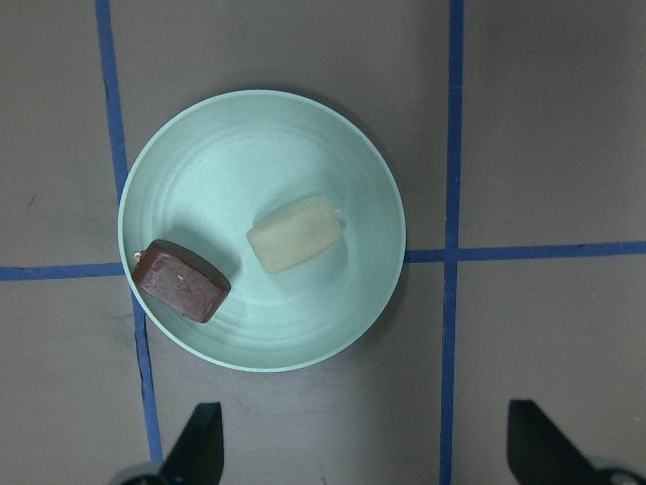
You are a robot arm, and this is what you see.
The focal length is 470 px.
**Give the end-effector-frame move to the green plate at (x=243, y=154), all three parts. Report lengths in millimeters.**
left: 71, then up: 103, then forward: 187

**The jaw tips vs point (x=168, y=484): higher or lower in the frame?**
higher

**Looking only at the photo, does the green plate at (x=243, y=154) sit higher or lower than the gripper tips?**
higher

